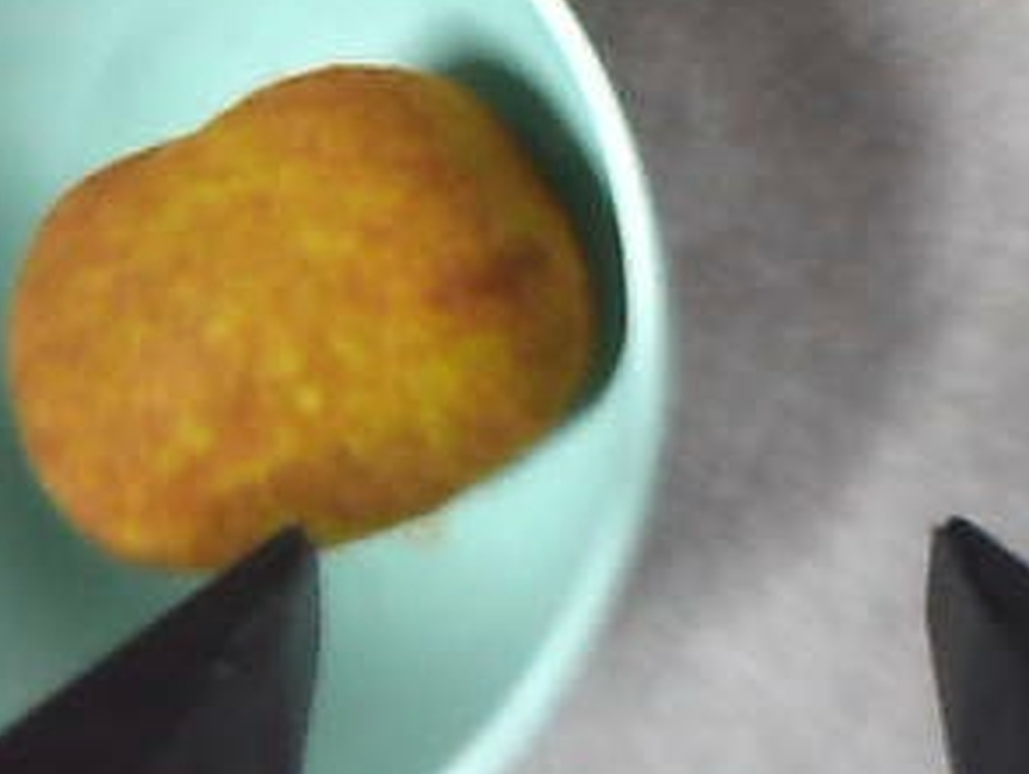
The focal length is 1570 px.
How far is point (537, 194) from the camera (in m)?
0.186
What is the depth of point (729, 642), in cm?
20.0
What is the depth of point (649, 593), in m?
0.203
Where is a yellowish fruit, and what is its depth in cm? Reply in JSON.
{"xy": [302, 306], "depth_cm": 17.1}
